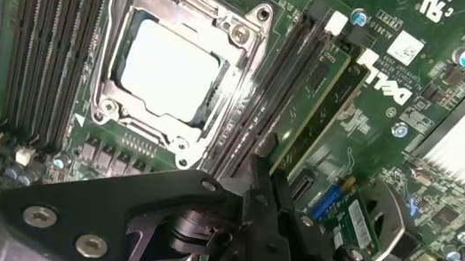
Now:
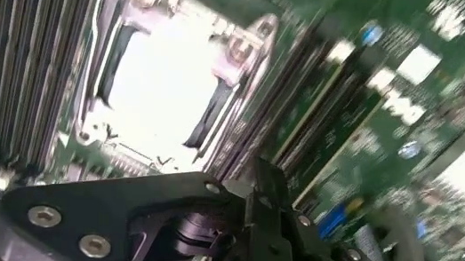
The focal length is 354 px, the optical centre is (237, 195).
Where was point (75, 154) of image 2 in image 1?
[89, 134]
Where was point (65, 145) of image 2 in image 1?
[81, 125]
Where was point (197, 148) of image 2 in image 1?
[201, 128]
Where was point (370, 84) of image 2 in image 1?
[357, 64]
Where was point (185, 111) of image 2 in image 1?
[189, 92]
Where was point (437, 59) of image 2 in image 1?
[421, 44]
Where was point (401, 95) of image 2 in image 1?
[389, 77]
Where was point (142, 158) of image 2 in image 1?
[151, 137]
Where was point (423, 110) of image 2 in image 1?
[411, 92]
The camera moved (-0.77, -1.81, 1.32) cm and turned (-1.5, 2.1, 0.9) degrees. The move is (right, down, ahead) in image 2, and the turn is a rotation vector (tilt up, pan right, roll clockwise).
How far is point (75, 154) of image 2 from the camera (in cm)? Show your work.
Same point in image 1: (89, 134)
Lens distortion: small
Corrected for the turn = (89, 134) rotated by (1.5, -2.1, -0.9) degrees = (72, 126)
Disparity in y = 126 - 154 = -28 px
Pixels from centre = 126 - 195 = -69 px
Depth = (focal length × move down - pixels from centre × move ahead) / disparity = (354 × (-1.81) - (-69) × 1.32) / (-28) = (-640.74 - (-91.08)) / (-28) = -549.66 / (-28) = 19.6 cm
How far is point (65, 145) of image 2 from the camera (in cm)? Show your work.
Same point in image 1: (81, 125)
Lens distortion: small
Corrected for the turn = (81, 125) rotated by (1.5, -2.1, -0.9) degrees = (63, 117)
Disparity in y = 117 - 145 = -28 px
Pixels from centre = 117 - 195 = -78 px
Depth = (focal length × move down - pixels from centre × move ahead) / disparity = (354 × (-1.81) - (-78) × 1.32) / (-28) = (-640.74 - (-102.96)) / (-28) = -537.78 / (-28) = 19.2 cm
